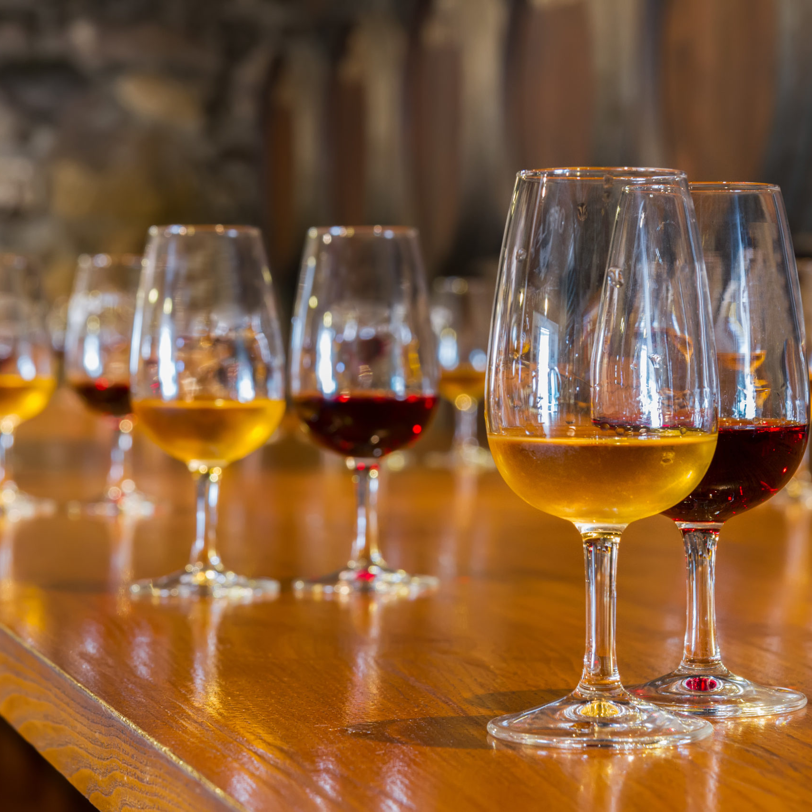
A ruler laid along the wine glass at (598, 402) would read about 15.5 cm.
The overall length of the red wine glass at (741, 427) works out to 15.6 cm.
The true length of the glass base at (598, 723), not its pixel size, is 6.1 cm.
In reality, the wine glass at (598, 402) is 6.2 cm wide.
